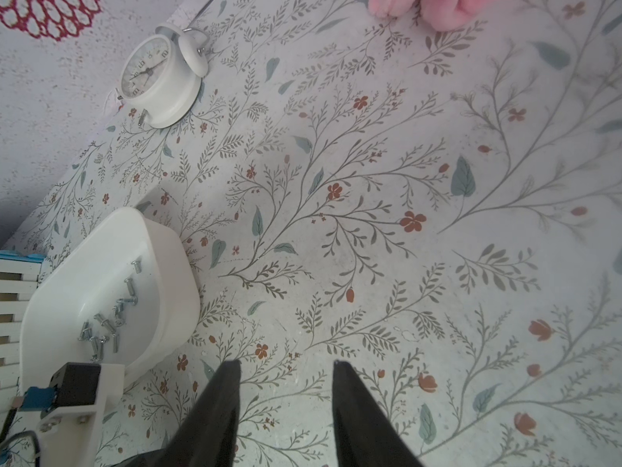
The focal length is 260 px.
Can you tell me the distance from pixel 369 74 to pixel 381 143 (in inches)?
2.97

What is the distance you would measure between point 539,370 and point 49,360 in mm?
511

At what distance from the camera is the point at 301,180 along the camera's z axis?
279mm

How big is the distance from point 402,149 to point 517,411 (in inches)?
7.79

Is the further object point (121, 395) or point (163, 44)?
point (163, 44)

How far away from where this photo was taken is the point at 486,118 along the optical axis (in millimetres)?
230

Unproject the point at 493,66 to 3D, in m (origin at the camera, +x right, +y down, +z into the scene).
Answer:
(0.153, -0.132, 0.236)

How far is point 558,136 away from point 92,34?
1.995ft

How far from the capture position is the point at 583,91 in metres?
0.212

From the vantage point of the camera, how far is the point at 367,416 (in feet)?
0.232

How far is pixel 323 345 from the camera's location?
23.8cm

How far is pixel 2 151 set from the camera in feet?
1.340

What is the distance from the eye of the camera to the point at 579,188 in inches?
7.94

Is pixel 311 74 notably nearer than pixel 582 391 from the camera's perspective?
No

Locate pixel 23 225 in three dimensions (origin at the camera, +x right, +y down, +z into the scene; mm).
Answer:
(-599, -15, 482)

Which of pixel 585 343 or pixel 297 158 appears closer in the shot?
pixel 585 343

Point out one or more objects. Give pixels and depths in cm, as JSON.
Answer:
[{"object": "storage box", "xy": [173, 278], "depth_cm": 25.1}]

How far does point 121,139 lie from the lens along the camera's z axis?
416mm
